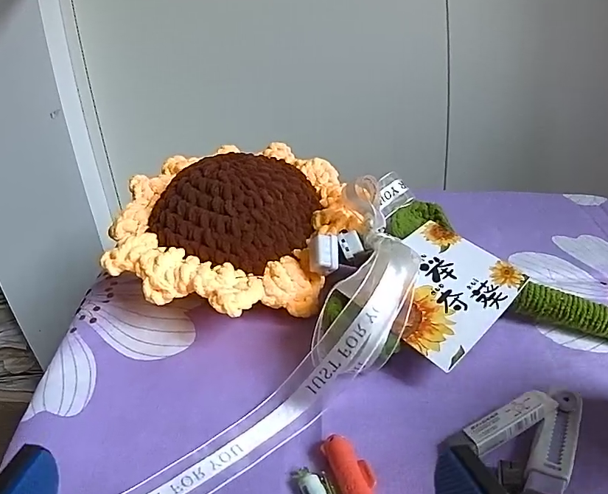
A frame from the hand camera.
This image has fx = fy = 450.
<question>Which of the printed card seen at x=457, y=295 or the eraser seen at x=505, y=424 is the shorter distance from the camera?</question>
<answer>the eraser</answer>
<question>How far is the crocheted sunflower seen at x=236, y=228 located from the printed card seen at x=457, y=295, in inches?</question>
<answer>6.0 in</answer>
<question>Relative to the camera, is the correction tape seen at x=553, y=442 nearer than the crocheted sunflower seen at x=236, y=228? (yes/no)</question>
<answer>yes</answer>
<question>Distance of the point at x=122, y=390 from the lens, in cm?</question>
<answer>25.6 cm</answer>
